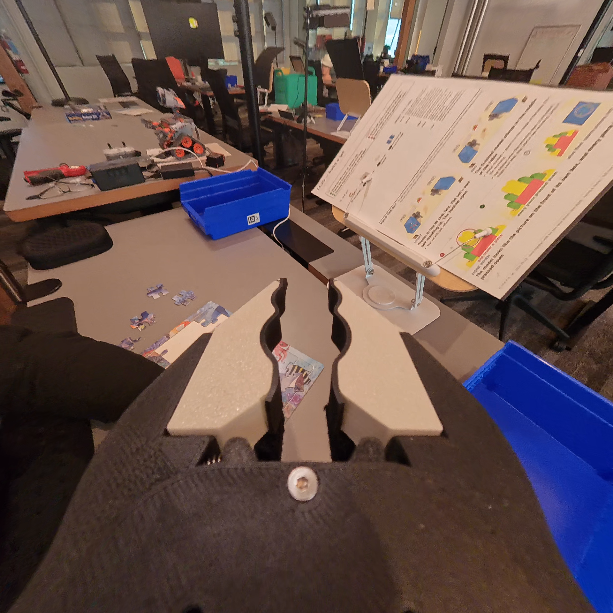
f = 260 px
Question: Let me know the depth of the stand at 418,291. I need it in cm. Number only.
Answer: 50.1

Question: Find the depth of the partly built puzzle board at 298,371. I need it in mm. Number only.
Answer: 461

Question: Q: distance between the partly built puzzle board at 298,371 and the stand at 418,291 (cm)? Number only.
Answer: 27.7

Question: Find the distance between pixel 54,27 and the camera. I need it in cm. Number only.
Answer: 442.8

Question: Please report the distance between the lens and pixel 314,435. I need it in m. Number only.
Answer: 0.386

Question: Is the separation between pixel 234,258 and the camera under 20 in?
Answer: no

